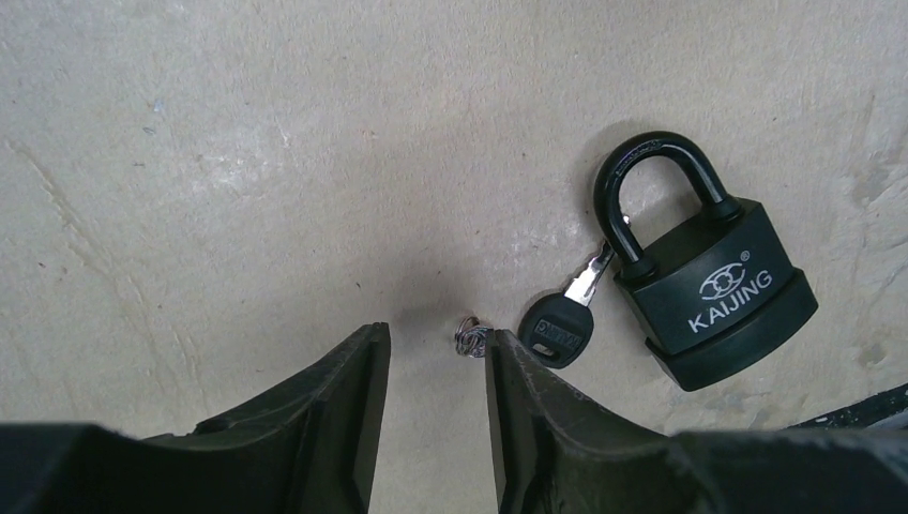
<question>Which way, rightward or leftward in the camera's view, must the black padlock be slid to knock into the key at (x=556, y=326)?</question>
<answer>Leftward</answer>
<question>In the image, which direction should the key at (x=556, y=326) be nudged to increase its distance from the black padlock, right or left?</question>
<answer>Left</answer>
